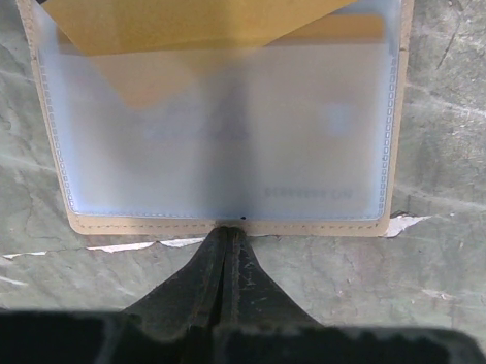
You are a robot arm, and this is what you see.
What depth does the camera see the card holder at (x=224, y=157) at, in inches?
4.9
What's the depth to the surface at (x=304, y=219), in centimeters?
13.2
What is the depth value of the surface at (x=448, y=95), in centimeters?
12.3
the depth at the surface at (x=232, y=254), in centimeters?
11.6
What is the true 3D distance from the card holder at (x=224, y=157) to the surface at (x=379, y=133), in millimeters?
43
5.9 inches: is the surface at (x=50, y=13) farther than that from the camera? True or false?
False
